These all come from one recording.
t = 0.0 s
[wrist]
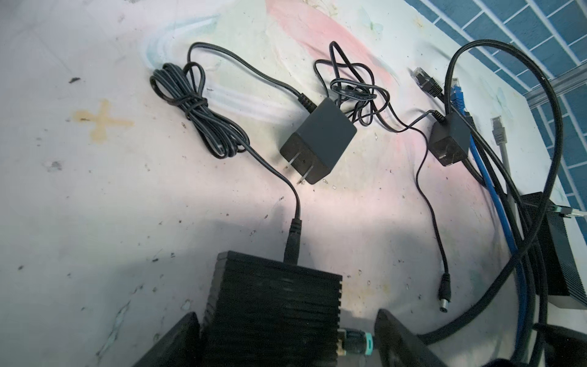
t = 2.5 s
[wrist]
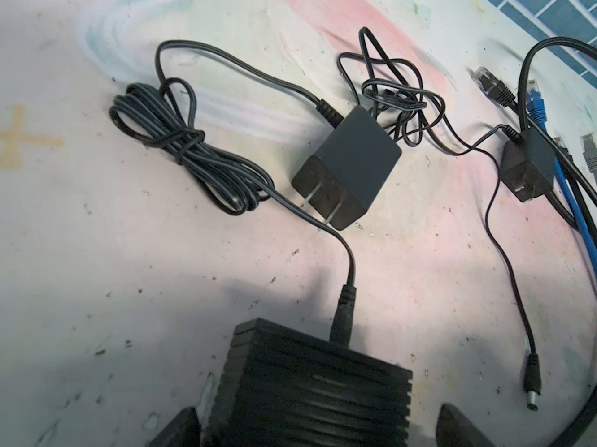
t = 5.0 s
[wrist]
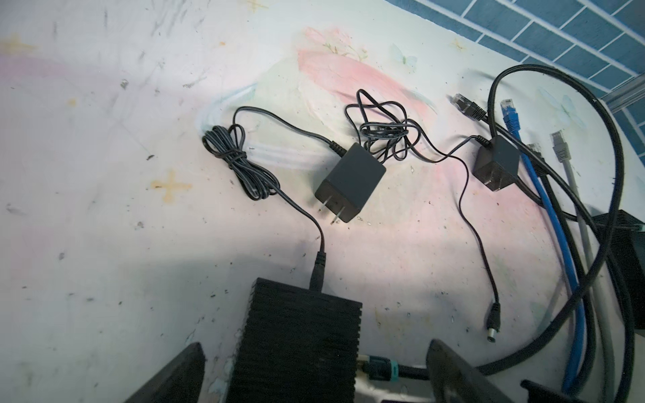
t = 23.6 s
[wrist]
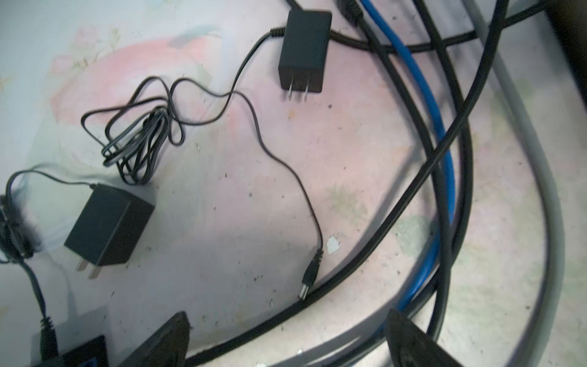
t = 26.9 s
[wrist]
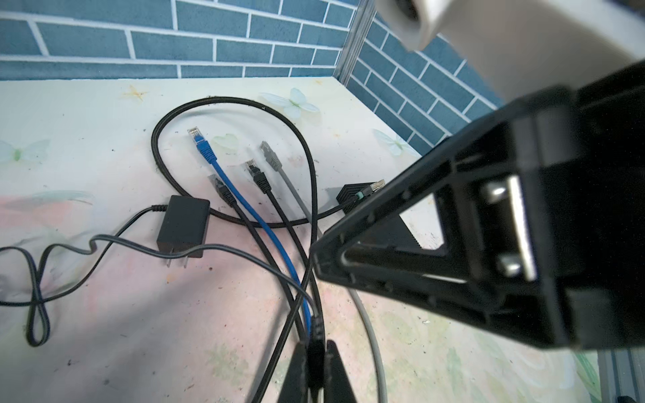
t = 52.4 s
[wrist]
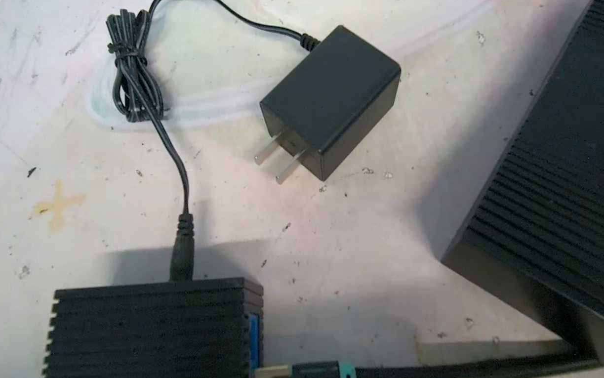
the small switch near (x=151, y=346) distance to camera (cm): 10
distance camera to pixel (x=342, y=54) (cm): 14
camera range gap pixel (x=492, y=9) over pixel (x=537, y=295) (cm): 8
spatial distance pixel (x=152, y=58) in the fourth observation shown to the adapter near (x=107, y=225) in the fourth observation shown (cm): 16
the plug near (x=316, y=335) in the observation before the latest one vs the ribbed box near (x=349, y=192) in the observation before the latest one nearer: plug
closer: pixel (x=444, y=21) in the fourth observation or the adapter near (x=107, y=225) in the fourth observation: adapter near (x=107, y=225) in the fourth observation
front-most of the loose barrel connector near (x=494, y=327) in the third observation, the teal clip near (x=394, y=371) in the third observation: teal clip
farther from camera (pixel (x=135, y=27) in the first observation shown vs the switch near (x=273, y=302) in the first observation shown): pixel (x=135, y=27) in the first observation shown
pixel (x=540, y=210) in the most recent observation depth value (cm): 10
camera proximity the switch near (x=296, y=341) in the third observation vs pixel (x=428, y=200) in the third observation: switch near (x=296, y=341) in the third observation
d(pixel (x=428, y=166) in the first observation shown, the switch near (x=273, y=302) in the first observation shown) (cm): 24
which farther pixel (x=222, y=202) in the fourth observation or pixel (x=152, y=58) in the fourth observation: pixel (x=152, y=58) in the fourth observation
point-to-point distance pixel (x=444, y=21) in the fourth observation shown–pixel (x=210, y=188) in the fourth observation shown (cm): 24
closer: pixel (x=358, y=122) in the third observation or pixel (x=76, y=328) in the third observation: pixel (x=76, y=328) in the third observation
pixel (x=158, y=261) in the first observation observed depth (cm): 10
